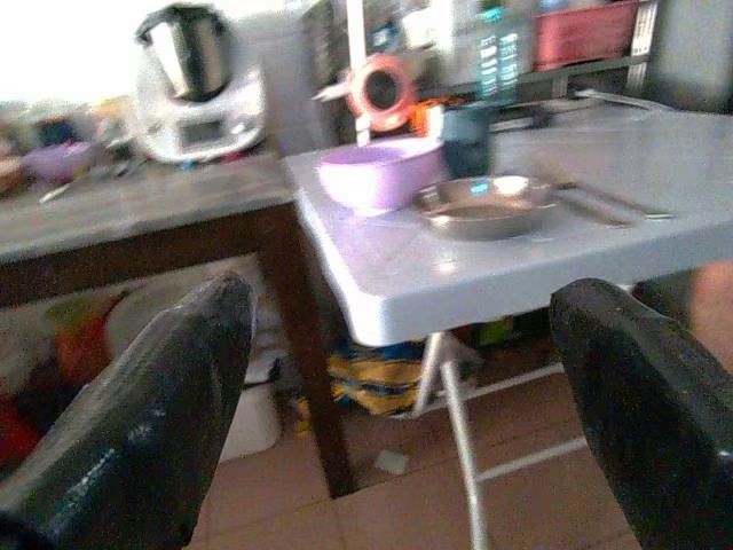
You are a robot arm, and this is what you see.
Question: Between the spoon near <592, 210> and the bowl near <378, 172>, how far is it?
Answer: 21.1 cm

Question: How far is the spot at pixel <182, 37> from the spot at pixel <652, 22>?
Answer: 104.1 cm

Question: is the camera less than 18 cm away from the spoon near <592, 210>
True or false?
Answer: false

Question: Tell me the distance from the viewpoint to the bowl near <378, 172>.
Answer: 47.6 cm

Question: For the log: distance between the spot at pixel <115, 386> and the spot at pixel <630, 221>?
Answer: 43.9 cm

